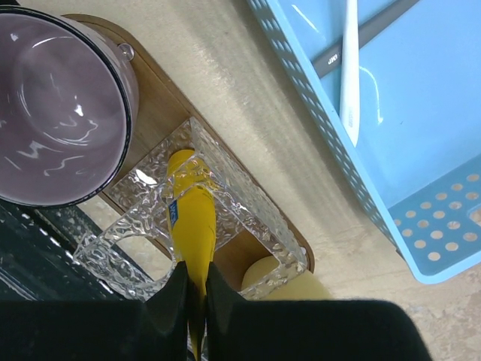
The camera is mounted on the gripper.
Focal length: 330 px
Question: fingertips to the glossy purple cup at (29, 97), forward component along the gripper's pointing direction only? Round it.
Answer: about 11 centimetres

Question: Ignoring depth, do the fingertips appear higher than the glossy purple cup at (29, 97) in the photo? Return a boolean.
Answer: false

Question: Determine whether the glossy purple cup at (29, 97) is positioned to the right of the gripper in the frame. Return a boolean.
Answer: false

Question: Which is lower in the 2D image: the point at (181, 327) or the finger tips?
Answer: the point at (181, 327)

